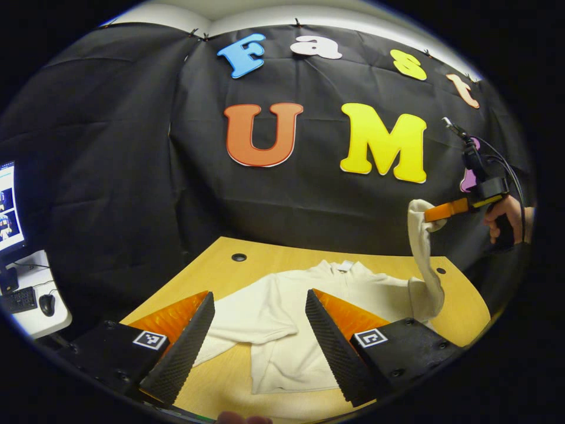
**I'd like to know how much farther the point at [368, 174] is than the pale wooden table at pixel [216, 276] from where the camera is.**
Roughly 13.5 centimeters.

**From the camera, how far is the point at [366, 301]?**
Roughly 42.3 centimeters.

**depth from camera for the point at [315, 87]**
Roughly 57.8 centimeters.

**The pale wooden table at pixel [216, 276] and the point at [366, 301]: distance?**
Roughly 43.1 centimeters.

